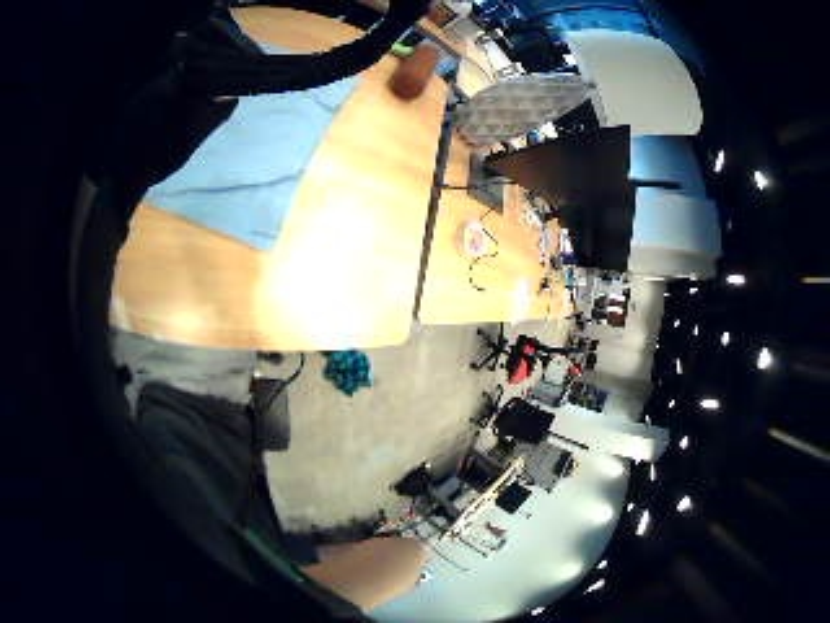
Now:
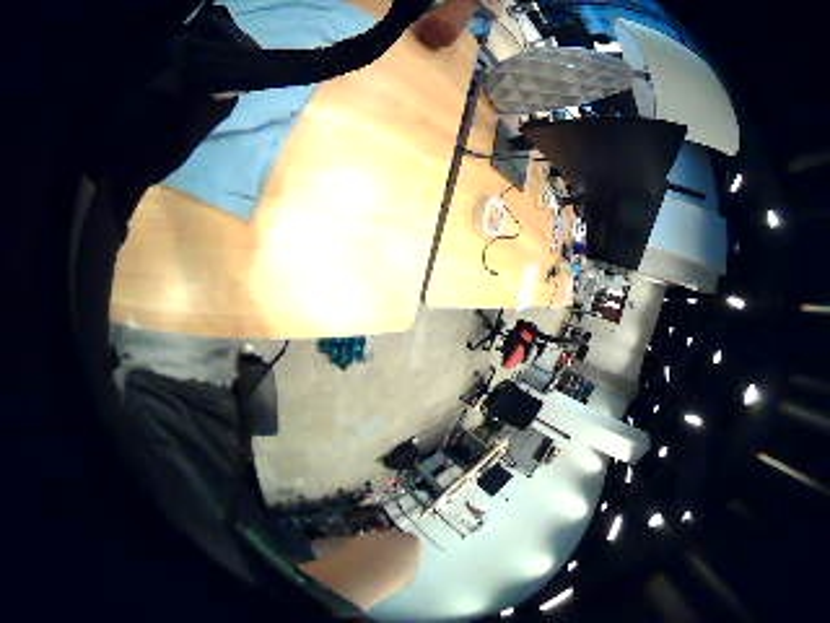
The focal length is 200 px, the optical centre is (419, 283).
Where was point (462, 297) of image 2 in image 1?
[453, 314]
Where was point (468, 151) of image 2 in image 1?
[445, 185]
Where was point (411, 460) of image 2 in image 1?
[425, 486]
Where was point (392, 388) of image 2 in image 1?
[400, 413]
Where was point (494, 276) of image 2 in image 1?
[481, 292]
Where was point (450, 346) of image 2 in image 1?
[453, 368]
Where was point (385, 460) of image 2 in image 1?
[398, 488]
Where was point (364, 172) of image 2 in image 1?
[357, 214]
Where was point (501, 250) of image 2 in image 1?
[485, 268]
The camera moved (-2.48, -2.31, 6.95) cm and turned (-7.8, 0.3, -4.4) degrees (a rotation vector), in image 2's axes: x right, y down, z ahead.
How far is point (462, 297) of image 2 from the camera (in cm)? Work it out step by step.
Same point in image 1: (453, 314)
Lens distortion: small
With the camera's turn undone = (453, 314) rotated by (7.8, -0.3, 4.4) degrees = (450, 289)
Disparity in x = 450 − 462 = -12 px
Pixels from centre = 450 − 419 = 31 px
Depth = (focal length × move right − pixels from centre × move ahead) / disparity = (200 × (-2.48) − 31 × 6.95) / (-12) = (-496 − 215.45) / (-12) = -711.45 / (-12) = 59.3 cm
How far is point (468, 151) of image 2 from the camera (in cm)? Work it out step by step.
Same point in image 1: (445, 185)
Lens distortion: too large to triangulate
Depth ≈ 44.2 cm
